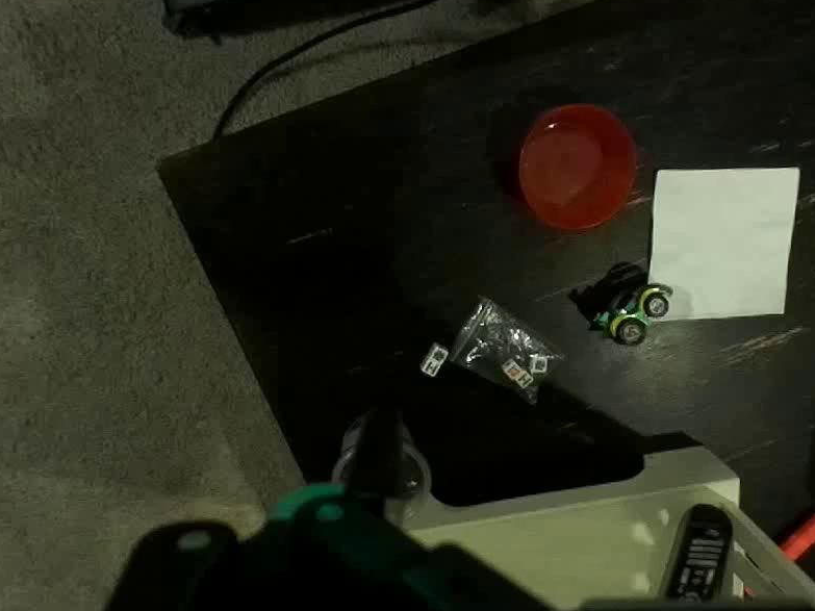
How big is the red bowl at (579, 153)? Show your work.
Real size ≈ 12.4 cm
Opposite edges: (577, 104), (577, 229)
Size in the image = 229 − 104 = 125 px
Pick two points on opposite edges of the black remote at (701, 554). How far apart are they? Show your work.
Real size ≈ 5.7 cm
Opposite edges: (675, 548), (726, 560)
Size in the image = √((726 − 675)² + (560 − 548)²) = 52 px
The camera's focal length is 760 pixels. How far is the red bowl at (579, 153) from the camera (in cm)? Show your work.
Depth = focal length × real size / size in the image = 760 × 12.4 / 125 = 75.4 cm
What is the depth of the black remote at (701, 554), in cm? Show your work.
Depth = focal length × real size / size in the image = 760 × 5.7 / 52 = 83.3 cm
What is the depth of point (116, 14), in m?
1.061
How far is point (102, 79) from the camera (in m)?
1.088
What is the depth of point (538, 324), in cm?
85.5
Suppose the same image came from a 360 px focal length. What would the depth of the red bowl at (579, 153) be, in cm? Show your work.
Depth = focal length × real size / size in the image = 360 × 12.4 / 125 = 35.7 cm
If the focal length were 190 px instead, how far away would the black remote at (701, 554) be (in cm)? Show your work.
Depth = focal length × real size / size in the image = 190 × 5.7 / 52 = 20.8 cm
